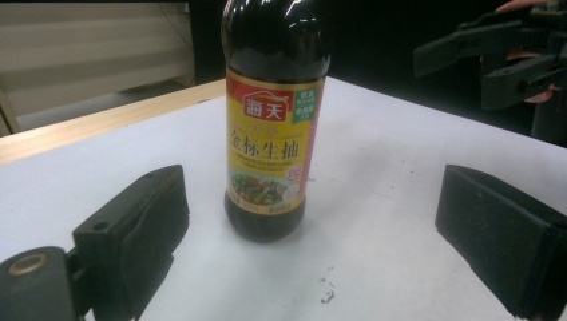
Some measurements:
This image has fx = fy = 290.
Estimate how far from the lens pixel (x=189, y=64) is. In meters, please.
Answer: 1.778 meters, roughly.
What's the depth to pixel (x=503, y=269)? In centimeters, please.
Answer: 6.9 centimeters or so.
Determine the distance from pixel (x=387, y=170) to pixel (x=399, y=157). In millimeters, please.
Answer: Close to 41 millimeters.
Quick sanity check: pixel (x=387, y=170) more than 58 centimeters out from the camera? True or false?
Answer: false
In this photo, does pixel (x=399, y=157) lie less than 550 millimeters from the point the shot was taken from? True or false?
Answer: true
